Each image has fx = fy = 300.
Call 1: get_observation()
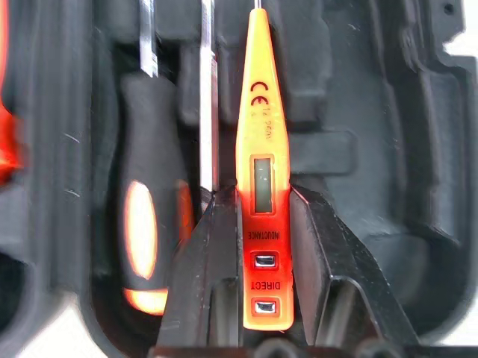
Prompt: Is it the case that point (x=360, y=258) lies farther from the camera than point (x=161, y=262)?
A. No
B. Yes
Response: A.

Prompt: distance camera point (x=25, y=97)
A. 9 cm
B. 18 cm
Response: A.

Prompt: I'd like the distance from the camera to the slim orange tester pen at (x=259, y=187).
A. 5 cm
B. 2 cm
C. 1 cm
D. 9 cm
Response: D.

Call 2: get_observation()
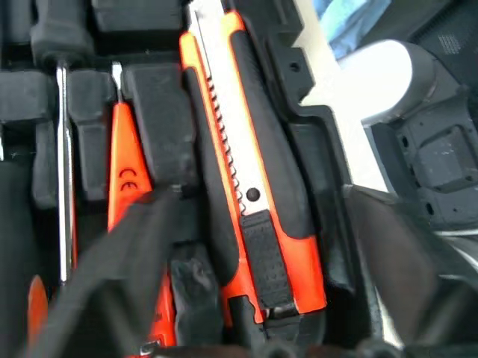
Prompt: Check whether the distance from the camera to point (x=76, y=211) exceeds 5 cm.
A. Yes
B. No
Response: A.

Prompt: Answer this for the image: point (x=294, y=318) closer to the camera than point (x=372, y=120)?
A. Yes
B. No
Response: A.

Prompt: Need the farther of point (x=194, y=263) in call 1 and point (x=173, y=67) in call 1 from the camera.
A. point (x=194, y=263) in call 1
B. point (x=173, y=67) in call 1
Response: B.

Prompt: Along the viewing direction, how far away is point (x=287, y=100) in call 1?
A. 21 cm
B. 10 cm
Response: B.

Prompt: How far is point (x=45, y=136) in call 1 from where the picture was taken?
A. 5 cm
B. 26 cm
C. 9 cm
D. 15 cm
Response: C.

